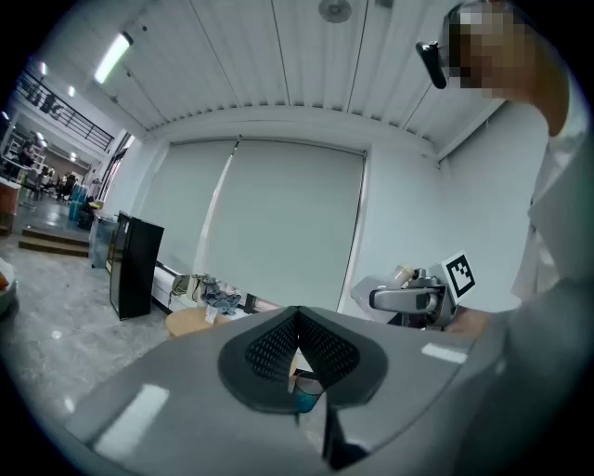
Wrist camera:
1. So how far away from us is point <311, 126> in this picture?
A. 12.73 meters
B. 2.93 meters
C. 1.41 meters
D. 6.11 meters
C
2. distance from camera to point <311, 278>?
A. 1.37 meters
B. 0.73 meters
A
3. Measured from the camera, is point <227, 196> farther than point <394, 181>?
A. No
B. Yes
B
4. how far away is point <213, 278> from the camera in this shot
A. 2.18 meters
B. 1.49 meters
B
